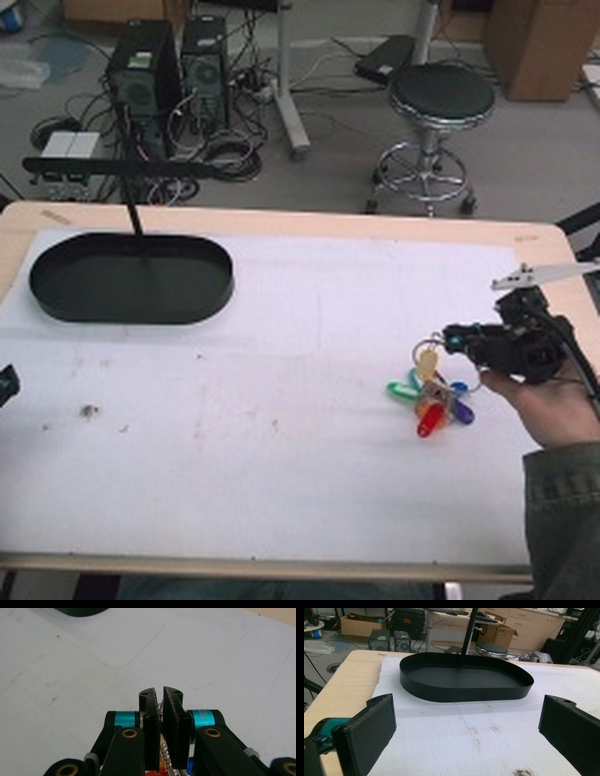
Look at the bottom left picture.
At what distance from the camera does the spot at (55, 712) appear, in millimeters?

281 mm

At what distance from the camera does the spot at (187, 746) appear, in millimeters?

84 mm

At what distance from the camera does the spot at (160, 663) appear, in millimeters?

310 mm

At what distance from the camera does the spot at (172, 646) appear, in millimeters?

327 mm

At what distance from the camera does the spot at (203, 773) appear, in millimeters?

68 mm

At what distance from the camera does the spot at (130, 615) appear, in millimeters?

374 mm

